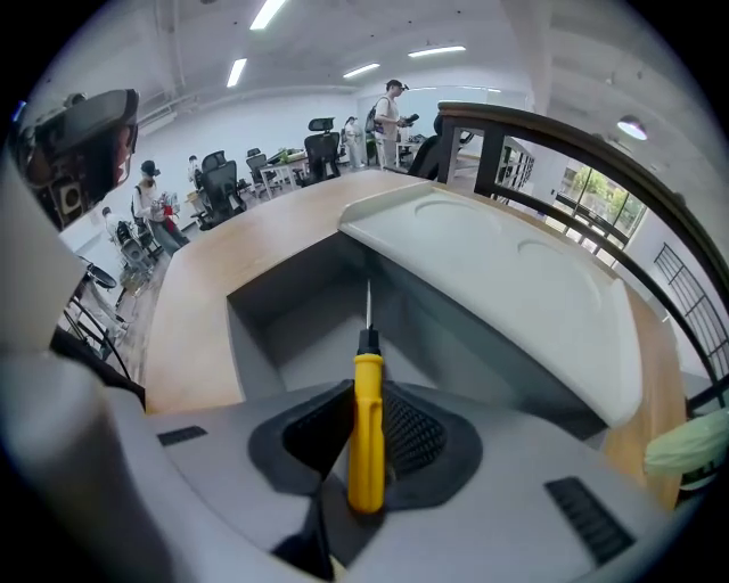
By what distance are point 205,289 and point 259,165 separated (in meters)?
4.701

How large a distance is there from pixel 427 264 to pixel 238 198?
96.97 inches

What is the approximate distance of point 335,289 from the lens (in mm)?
183

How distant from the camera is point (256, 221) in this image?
380mm

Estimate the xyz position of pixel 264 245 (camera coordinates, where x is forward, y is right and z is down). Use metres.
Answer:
(0.285, -0.187, -0.095)

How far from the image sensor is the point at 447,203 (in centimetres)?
16.4

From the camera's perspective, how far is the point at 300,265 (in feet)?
0.479

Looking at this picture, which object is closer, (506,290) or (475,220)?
(506,290)

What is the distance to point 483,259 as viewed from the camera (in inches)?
4.08

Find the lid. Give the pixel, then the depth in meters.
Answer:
(514, 285), 0.087 meters

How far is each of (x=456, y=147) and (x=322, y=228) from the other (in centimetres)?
54.6

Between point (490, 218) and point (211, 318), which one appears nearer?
point (490, 218)

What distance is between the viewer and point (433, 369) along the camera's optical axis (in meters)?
0.122

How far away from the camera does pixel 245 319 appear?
132mm

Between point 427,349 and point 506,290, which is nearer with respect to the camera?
point 506,290

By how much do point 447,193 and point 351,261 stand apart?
0.471ft

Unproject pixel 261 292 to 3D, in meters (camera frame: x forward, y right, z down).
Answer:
(0.136, -0.091, -0.004)

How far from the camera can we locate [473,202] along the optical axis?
6.36 inches
